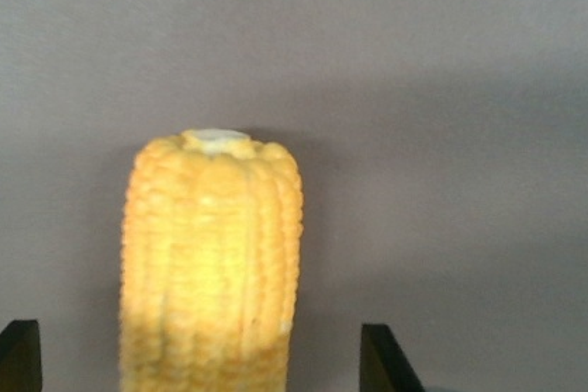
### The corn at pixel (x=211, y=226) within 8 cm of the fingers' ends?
yes

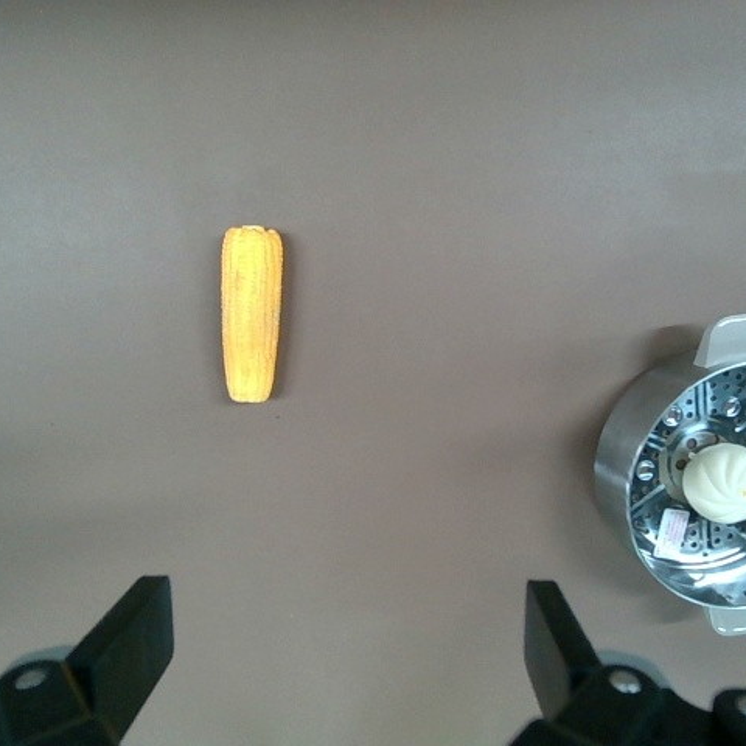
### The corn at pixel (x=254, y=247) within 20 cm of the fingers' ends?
no

